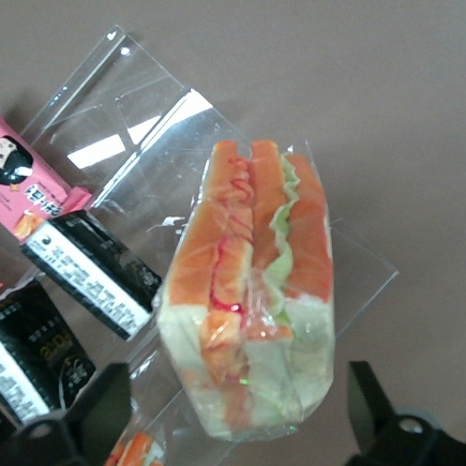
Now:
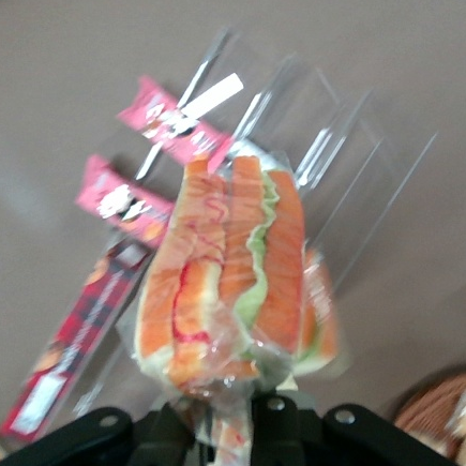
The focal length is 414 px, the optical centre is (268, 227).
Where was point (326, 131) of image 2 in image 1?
hidden
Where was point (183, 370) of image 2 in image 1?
moved
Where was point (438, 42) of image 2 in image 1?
[430, 108]
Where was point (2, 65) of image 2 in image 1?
out of view
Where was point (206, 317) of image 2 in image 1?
moved
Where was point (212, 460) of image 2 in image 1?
moved
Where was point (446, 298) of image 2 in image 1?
hidden
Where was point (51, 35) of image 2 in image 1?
out of view
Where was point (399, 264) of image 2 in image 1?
[327, 404]
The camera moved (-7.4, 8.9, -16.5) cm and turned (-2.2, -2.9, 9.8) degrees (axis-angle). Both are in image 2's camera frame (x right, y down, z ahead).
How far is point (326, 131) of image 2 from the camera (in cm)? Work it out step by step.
Match in image 1: hidden, so can't triangulate
Depth ≈ 52.3 cm
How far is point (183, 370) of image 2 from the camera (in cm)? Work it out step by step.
Match in image 1: it moved, so can't triangulate
Depth ≈ 11.0 cm
